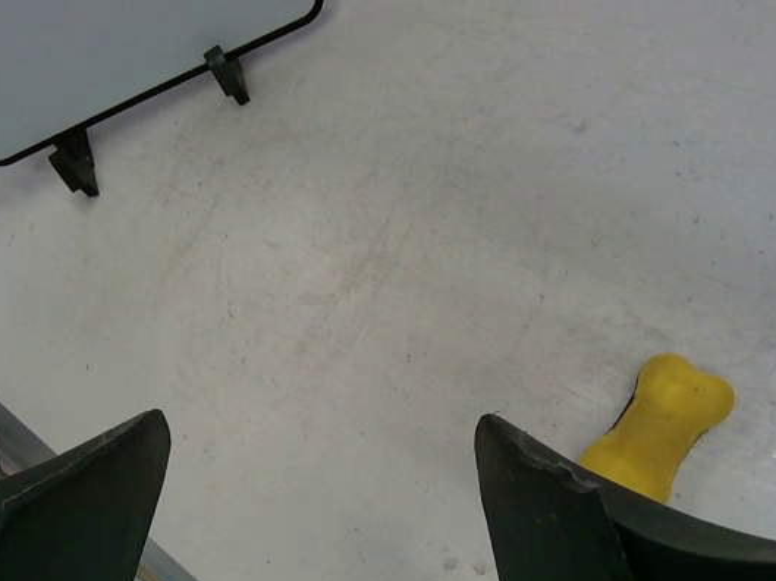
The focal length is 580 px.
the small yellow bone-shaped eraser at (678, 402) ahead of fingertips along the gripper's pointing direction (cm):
6.8
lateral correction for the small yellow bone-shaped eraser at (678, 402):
right
